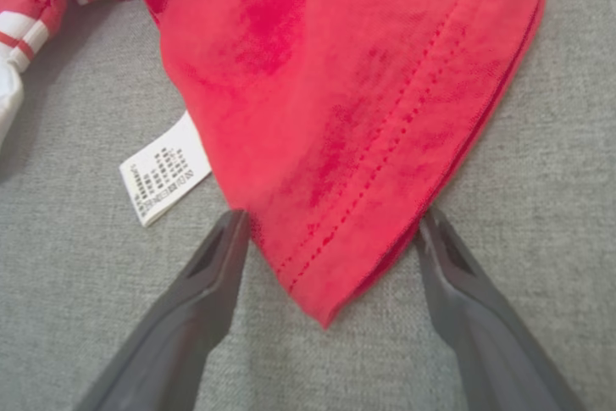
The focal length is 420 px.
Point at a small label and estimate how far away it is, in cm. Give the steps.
Location: (166, 168)
Edge pixels: (130, 198), (200, 141)
Size in the image = √((200 − 130)² + (198 − 141)²) = 90 px
Real size ≈ 3.0 cm
Depth = focal length × real size / size in the image = 420 × 3.0 / 90 = 14.0 cm
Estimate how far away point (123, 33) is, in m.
0.17
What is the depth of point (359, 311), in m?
0.10
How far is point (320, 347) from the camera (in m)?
0.10
